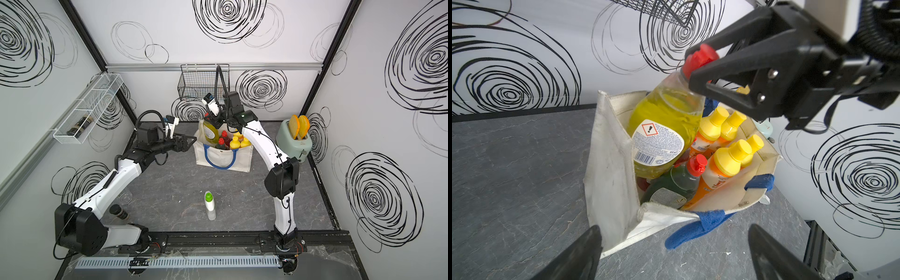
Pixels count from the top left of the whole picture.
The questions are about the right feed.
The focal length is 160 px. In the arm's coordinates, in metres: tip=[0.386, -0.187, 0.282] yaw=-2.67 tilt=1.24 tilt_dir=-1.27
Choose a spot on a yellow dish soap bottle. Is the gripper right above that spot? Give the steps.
Yellow dish soap bottle: pixel (665, 126)
Where the gripper would land: (607, 272)
Offset right in the image ≈ -0.002 m
Offset up in the image ≈ 0.103 m
Image right, in the arm's axes = (cos(yaw), sin(yaw)) = (cos(-2.67), sin(-2.67)) = (-0.891, -0.454)
Image up, in the arm's axes = (-sin(yaw), cos(yaw)) = (0.454, -0.891)
Move = offset right · image right + offset up · image up = -0.002 · (-0.891, -0.454) + 0.103 · (0.454, -0.891) = (0.049, -0.091) m
New position = tip + move = (0.386, -0.187) + (0.049, -0.091) = (0.435, -0.278) m
Distance to move = √(0.049² + (-0.091)²) = 0.103 m
Lined up (within 0.02 m)? 0.103 ≥ 0.02, so no
